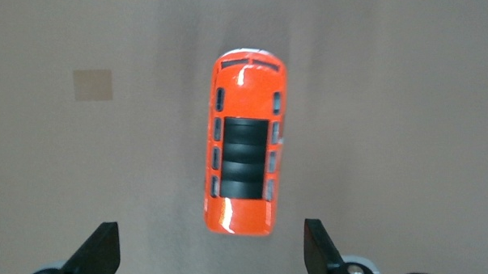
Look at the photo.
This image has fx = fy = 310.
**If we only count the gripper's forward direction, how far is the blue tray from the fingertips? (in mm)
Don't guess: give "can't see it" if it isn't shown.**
can't see it

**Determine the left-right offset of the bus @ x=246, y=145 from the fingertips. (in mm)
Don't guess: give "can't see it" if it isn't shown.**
Right 18 millimeters

